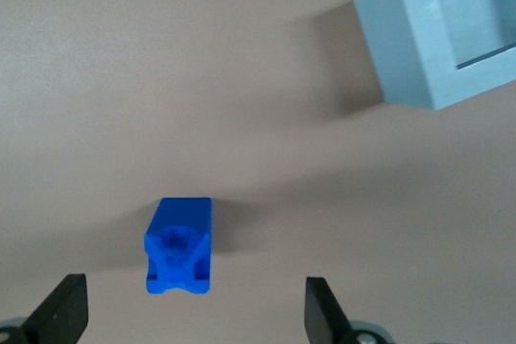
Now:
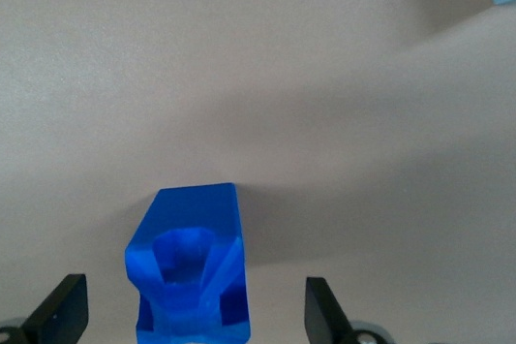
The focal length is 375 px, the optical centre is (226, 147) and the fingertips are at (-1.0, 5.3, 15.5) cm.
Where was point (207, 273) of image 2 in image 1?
[188, 252]
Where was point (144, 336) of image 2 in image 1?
[151, 282]
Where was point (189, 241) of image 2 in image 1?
[179, 234]
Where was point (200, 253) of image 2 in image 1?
[185, 241]
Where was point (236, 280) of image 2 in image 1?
[203, 257]
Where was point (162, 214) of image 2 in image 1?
[164, 214]
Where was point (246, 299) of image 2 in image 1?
[209, 269]
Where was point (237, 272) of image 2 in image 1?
[204, 253]
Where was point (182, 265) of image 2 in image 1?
[175, 246]
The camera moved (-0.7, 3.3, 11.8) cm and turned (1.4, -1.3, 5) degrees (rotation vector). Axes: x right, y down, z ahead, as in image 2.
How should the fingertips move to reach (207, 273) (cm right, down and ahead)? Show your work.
Same point in image 1: (188, 252)
Lens distortion: small
Without the rotation = (188, 252) rotated by (-1.4, 1.3, -5) degrees = (206, 264)
Parallax in y = 264 - 273 = -9 px, too small to triangulate
Depth: about 13.3 cm
Right of the camera = (x - centre x) * depth / focal length = (207 - 226) * 13.3 / 375 = -0.7 cm
Down from the camera = (y - centre y) * depth / focal length = (273 - 147) * 13.3 / 375 = 4.5 cm
From the fingertips = (right, down, depth) - fingertips = (-0.7, 4.5, 13.3) - (-1.0, 5.3, 15.5) = (0.3, -0.8, -2.2) cm
Between the fingers? maybe
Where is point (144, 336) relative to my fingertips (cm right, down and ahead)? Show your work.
Same point in image 1: (151, 282)
Lens distortion: small, but the point shifts too little to triangulate reliably
Depth: about 13.7 cm
Right of the camera = (x - centre x) * depth / focal length = (144 - 226) * 13.7 / 375 = -3.0 cm
Down from the camera = (y - centre y) * depth / focal length = (336 - 147) * 13.7 / 375 = 6.9 cm
From the fingertips = (right, down, depth) - fingertips = (-3.0, 6.9, 13.7) - (-1.0, 5.3, 15.5) = (-2.0, 1.6, -1.8) cm
Between the fingers? maybe
